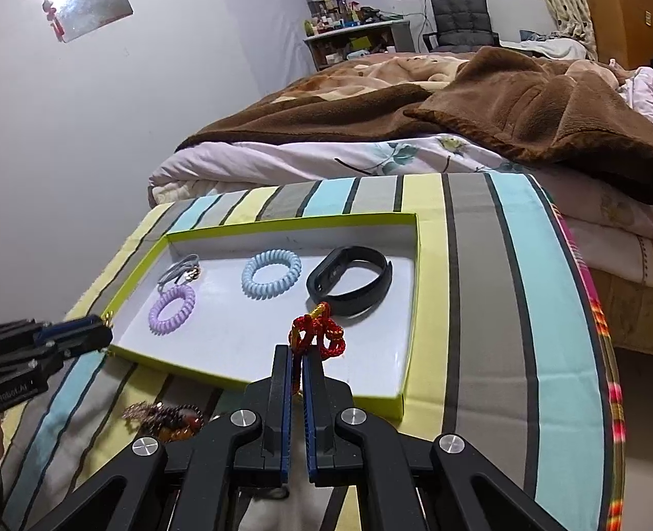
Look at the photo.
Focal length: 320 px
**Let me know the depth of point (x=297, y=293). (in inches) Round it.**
10 inches

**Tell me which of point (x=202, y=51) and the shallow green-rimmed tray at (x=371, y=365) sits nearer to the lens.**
The shallow green-rimmed tray at (x=371, y=365)

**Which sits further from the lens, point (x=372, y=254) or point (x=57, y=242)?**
Point (x=57, y=242)

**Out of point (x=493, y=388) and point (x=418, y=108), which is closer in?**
Point (x=493, y=388)

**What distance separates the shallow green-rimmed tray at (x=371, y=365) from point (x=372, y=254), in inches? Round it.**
4 inches

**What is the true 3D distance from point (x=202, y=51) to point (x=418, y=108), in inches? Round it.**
56 inches

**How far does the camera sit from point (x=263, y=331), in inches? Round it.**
9 inches

